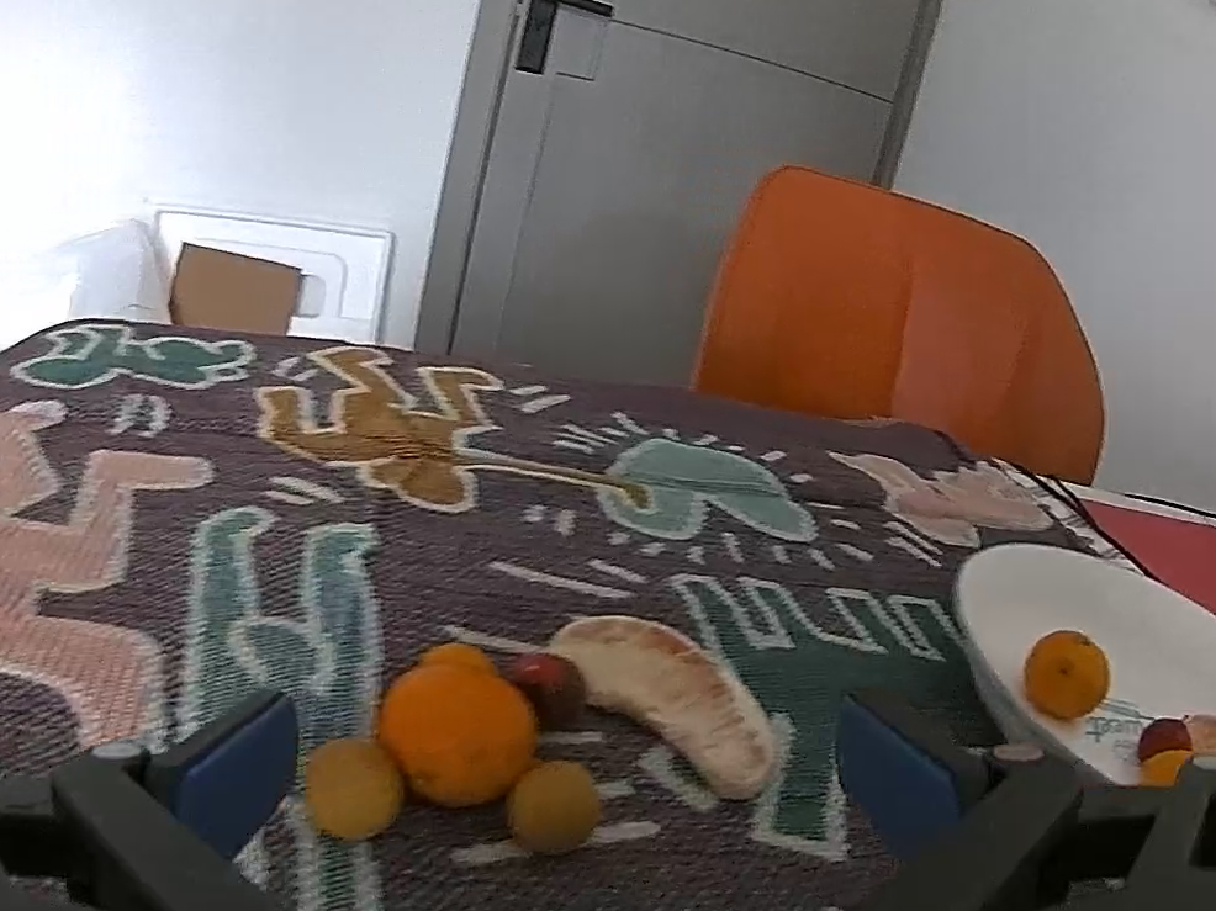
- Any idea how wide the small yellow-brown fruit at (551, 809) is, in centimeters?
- 2.5 centimeters
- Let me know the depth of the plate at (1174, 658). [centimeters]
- 37.8 centimeters
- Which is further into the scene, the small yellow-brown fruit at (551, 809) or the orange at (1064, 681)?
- the orange
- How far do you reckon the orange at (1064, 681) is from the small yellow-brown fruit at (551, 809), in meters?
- 0.227 meters
